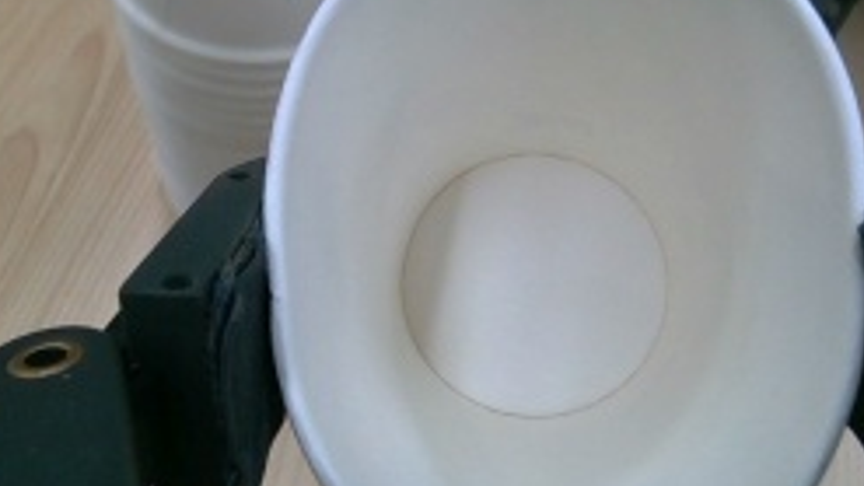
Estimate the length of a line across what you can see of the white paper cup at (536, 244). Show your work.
Physical span: about 6.7 cm
Opposite edges: (271, 244), (855, 244)
Apparent span = 855 - 271 = 584 px
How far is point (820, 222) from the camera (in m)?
0.091
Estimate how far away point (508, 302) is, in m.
0.148
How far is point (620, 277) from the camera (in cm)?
14.4
